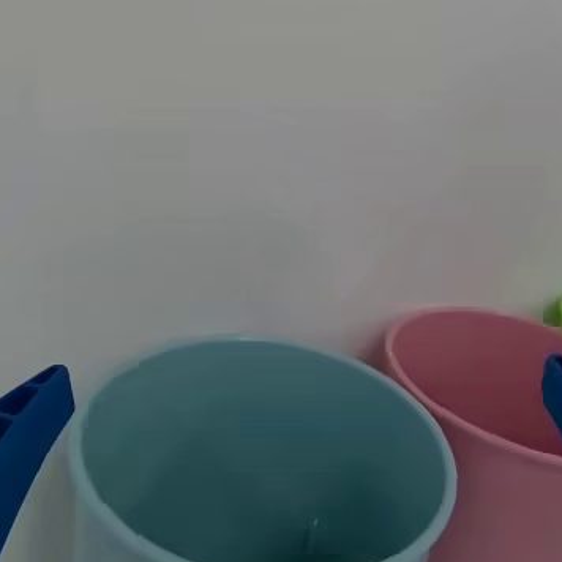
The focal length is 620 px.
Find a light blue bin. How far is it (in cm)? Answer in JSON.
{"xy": [224, 521], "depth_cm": 36.7}
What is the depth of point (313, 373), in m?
0.348
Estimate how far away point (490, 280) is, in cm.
45.4
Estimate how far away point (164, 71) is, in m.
0.294
